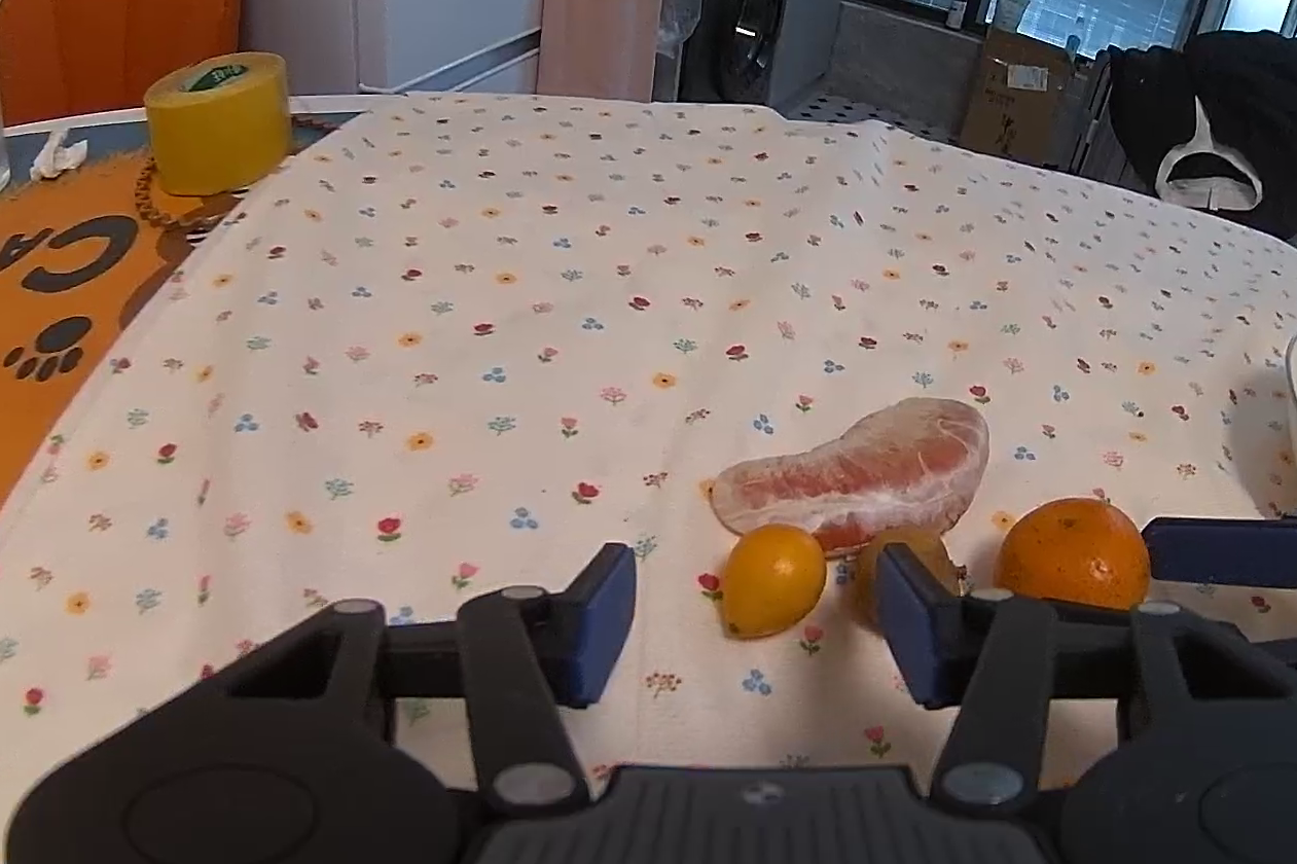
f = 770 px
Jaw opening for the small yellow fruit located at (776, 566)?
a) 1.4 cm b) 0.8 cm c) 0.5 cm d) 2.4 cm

d)

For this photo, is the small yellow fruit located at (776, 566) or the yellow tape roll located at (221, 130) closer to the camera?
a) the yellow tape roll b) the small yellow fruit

b)

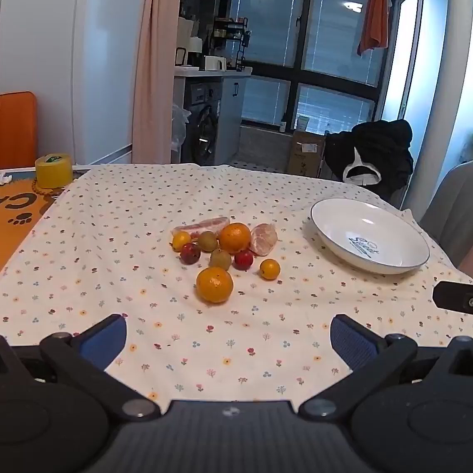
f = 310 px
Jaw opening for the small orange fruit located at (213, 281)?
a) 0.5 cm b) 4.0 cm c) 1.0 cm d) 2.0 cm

b)

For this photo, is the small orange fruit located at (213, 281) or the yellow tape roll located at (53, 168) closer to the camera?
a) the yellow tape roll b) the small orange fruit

b)

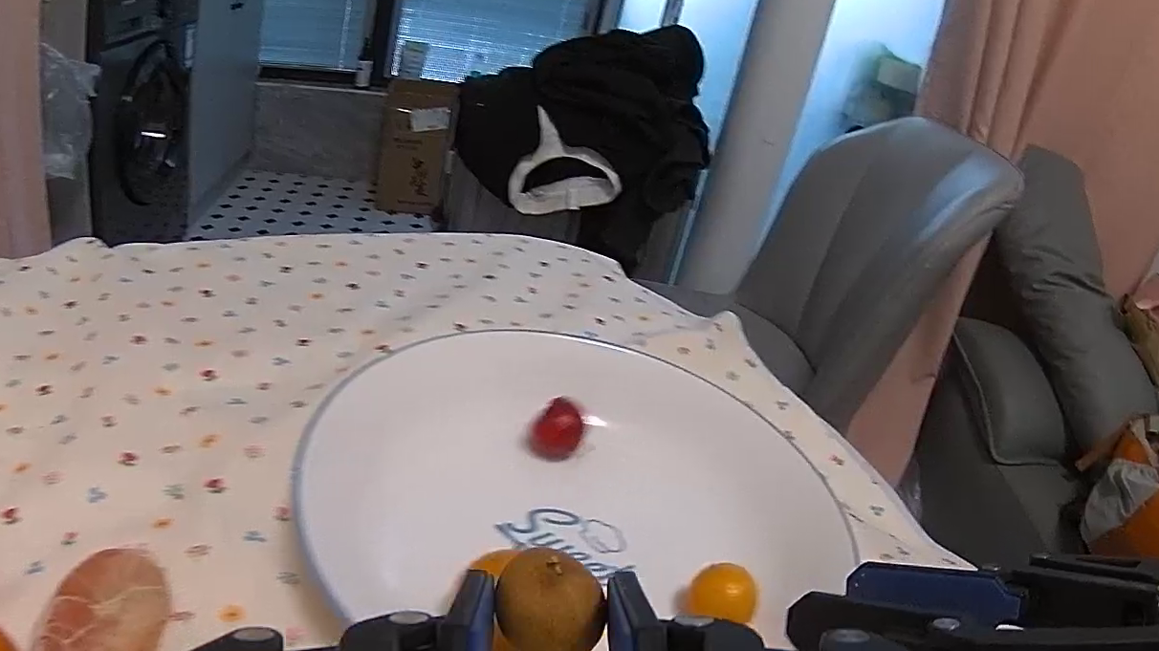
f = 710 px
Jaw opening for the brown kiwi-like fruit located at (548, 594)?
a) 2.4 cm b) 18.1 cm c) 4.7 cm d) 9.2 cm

a)

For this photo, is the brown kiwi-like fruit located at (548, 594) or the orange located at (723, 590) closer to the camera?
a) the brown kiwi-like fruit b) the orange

a)

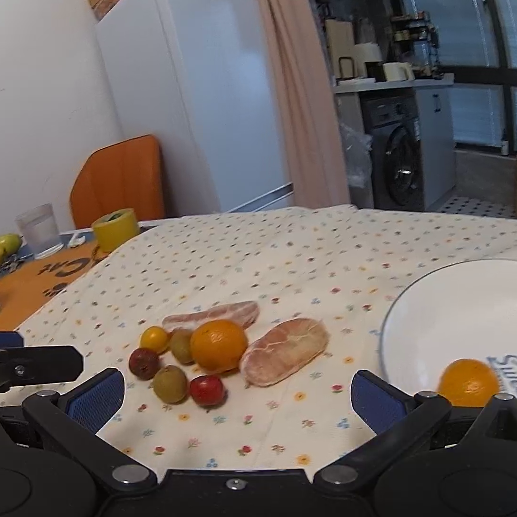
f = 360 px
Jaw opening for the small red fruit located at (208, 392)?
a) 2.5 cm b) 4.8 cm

a)

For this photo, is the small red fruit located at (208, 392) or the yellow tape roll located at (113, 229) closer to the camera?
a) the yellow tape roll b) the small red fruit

b)

